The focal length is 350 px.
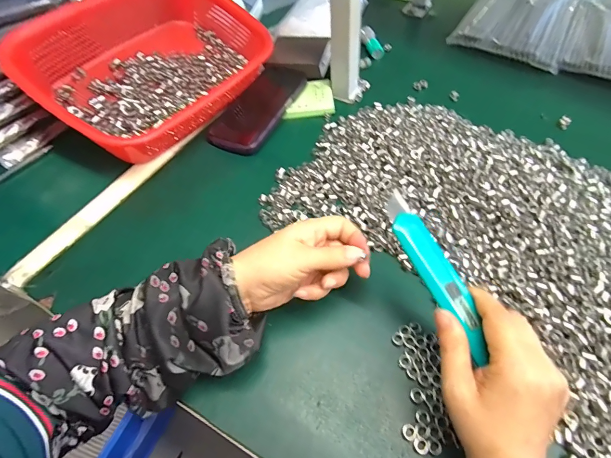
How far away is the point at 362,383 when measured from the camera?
0.999 feet

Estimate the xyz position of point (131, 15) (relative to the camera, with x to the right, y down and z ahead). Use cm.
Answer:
(-24.5, -30.6, 52.3)

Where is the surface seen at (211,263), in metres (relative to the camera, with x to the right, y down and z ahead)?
(-0.070, 0.026, 0.271)

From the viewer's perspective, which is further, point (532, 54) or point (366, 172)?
point (532, 54)

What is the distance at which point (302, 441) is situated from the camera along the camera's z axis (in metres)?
0.277

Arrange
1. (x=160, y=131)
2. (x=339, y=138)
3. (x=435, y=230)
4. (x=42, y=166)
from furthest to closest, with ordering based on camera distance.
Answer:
(x=42, y=166) → (x=339, y=138) → (x=160, y=131) → (x=435, y=230)

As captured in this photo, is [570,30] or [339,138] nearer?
[339,138]

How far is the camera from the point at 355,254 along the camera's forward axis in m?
0.284

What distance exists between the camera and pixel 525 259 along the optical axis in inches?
12.93

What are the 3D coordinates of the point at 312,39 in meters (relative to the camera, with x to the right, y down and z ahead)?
(0.014, -0.304, 0.556)

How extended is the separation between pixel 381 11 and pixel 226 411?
0.739 m

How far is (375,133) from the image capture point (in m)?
0.447

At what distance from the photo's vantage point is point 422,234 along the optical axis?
0.256 meters

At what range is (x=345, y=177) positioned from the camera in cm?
42.0

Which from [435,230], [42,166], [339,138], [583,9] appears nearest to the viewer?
[435,230]

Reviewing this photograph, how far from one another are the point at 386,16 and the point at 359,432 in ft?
2.372

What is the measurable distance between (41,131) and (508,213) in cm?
61.7

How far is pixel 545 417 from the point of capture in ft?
0.630

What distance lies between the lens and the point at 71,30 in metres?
0.478

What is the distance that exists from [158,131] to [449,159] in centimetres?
34.4

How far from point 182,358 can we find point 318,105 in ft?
1.266

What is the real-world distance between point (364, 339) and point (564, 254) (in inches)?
8.64
